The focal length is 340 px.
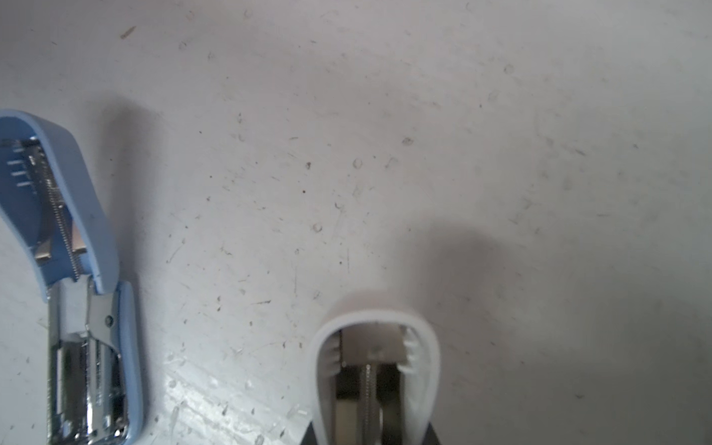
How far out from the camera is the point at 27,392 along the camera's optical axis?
133mm

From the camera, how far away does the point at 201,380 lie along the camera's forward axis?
12.7 cm

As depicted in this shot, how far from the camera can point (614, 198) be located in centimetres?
12.4

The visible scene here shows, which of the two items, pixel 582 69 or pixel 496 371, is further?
pixel 582 69

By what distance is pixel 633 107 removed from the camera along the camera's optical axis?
130mm

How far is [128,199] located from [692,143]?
0.224 metres

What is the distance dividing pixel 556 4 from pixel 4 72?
247mm

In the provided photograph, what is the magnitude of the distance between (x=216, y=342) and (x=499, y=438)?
0.352 feet

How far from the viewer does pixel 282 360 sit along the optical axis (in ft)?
0.409

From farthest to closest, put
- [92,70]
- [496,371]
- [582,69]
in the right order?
1. [92,70]
2. [582,69]
3. [496,371]

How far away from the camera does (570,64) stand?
5.38 inches

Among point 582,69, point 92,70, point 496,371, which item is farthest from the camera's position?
point 92,70

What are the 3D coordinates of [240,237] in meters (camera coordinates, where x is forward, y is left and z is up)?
(0.136, 0.046, -0.006)

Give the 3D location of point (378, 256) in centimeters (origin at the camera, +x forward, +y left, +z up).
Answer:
(12.9, -0.9, -1.2)

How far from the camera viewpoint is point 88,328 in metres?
0.119

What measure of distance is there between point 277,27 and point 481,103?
0.094m

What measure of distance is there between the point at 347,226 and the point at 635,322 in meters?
0.109

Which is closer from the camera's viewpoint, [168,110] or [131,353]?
[131,353]

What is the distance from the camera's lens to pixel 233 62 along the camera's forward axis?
0.503ft

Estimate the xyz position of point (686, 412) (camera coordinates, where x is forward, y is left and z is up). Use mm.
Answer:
(106, -112, -60)

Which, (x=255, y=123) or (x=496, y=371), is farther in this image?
(x=255, y=123)

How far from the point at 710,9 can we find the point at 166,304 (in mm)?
245

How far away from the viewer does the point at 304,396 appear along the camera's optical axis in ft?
0.398
